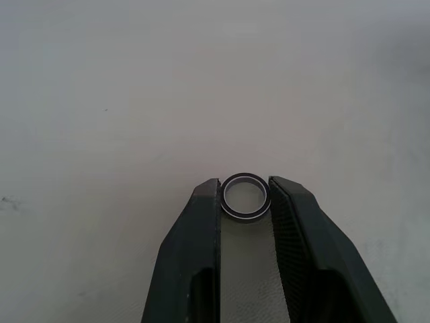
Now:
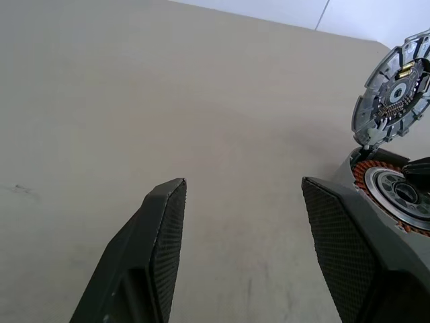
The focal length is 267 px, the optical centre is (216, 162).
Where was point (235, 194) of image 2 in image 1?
[314, 157]
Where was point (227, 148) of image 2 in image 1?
[291, 85]
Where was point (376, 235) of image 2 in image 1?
on the gripper
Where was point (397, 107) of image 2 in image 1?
out of view
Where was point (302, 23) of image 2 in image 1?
out of view
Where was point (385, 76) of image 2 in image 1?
out of view
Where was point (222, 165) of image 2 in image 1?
[288, 113]
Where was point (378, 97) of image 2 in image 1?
out of view
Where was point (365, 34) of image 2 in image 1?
out of view
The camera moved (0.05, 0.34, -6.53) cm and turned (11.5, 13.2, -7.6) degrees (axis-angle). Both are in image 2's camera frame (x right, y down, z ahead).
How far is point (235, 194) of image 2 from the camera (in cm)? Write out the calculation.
Same point in image 1: (314, 157)
Lens distortion: small
Without the rotation = (314, 157) rotated by (-11.5, -13.2, 7.6) degrees = (246, 219)
Parallax in y = 219 - 194 = 25 px
Pixels from centre = 219 - 162 = 57 px
Depth = (focal length * move down - pixels from centre * move ahead) / parallax = (267 * 0.34 - 57 * (-6.53)) / 25 = (90.78 - (-372.21)) / 25 = 462.99 / 25 = 18.5 cm
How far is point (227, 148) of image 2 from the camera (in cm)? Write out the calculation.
Same point in image 1: (291, 85)
Lens distortion: small
Without the rotation = (291, 85) rotated by (-11.5, -13.2, 7.6) degrees = (232, 148)
Parallax in x = 232 - 227 = 5 px, too small to triangulate
Depth ~ 22.3 cm
